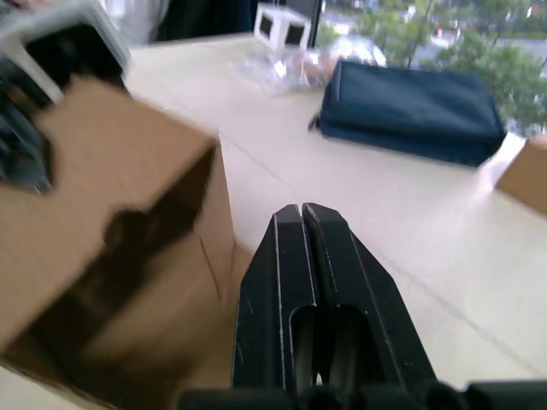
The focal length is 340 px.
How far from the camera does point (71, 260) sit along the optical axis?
0.391 ft

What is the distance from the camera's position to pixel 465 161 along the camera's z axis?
0.42 metres

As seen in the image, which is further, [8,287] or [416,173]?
[416,173]

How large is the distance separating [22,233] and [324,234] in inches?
4.61

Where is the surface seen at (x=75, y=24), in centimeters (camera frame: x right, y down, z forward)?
(-11.0, -9.9, 18.2)

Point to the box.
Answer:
[112, 214]

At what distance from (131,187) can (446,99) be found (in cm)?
42.9

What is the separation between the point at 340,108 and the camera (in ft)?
1.34

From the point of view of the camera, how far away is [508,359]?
0.740 feet

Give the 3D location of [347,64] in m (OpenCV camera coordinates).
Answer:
(0.101, -0.195, 0.468)

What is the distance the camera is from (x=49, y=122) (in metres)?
0.16

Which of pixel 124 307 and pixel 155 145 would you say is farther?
pixel 124 307

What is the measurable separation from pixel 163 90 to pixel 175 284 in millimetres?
342

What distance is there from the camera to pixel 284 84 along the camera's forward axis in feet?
1.68

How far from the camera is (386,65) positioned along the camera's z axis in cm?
48.7

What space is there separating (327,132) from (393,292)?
0.39 metres

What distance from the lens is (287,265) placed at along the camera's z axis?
6.8 centimetres

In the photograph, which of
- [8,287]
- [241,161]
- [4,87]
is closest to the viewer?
[8,287]
